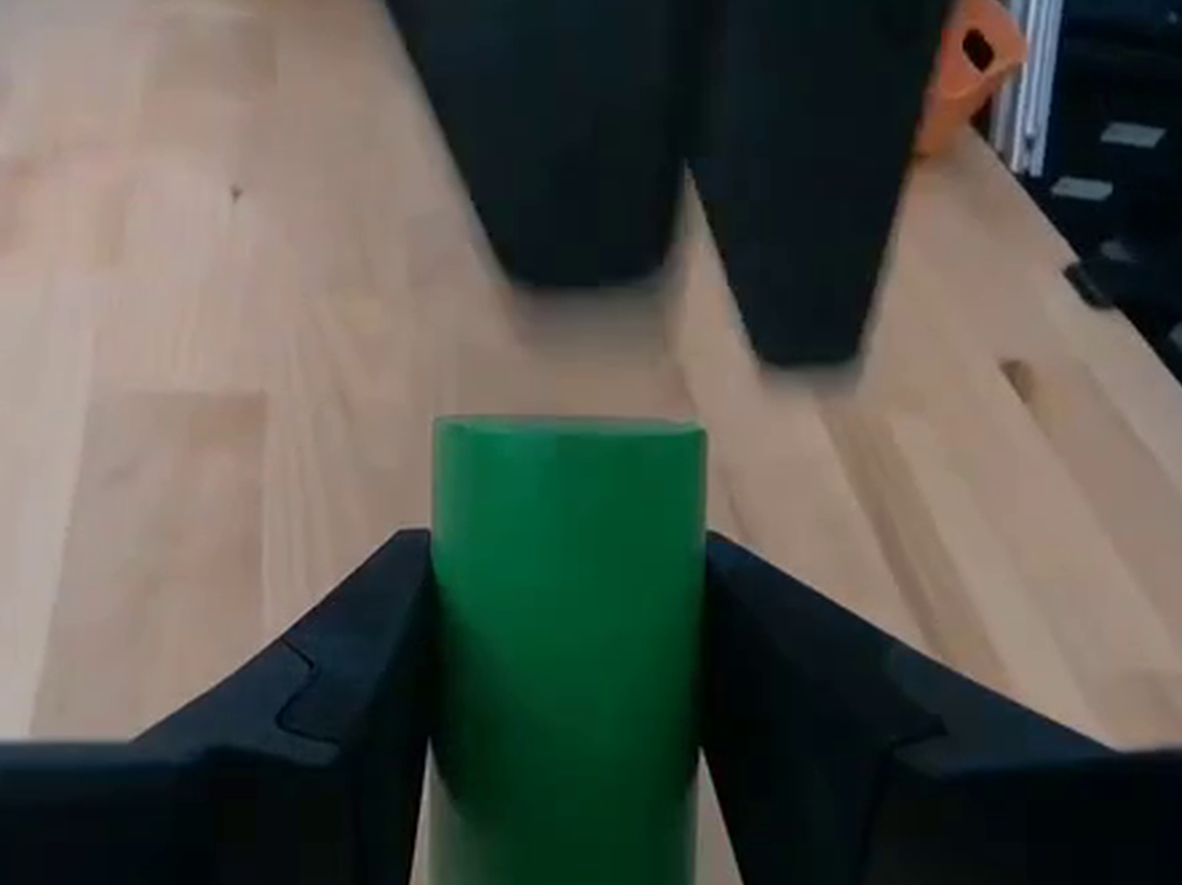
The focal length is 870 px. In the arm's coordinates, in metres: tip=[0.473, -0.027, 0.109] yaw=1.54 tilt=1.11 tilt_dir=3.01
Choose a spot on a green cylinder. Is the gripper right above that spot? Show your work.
Green cylinder: pixel (570, 616)
Where the gripper would land: (558, 584)
Offset right in the image ≈ -0.005 m
Offset up in the image ≈ -0.019 m
Image right, in the arm's axes = (cos(yaw), sin(yaw)) = (cos(1.54), sin(1.54)) = (0.031, 1.000)
Image up, in the arm's axes = (-sin(yaw), cos(yaw)) = (-1.000, 0.031)
Move = offset right × image right + offset up × image up = -0.005 × (0.031, 1.000) + (-0.019) × (-1.000, 0.031) = (0.019, -0.006) m
Target = tip + move = (0.473, -0.027) + (0.019, -0.006) = (0.492, -0.033) m
Length of the move = √(0.019² + (-0.006)²) = 0.01992 m
Lined up (within 0.02 m)? 0.01992 < 0.02, so yes
